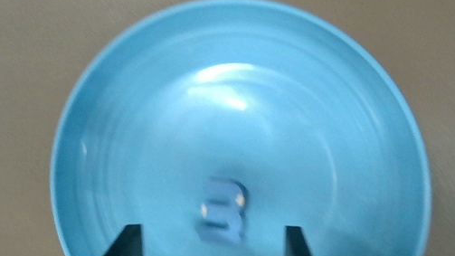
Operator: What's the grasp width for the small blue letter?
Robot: Best guess: 1.0 inches.
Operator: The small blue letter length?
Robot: I'd put the small blue letter at 1.4 inches.
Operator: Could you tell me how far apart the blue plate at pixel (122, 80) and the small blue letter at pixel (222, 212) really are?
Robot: About 3.6 inches.
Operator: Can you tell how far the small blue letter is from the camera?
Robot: I'd say 7.7 inches.
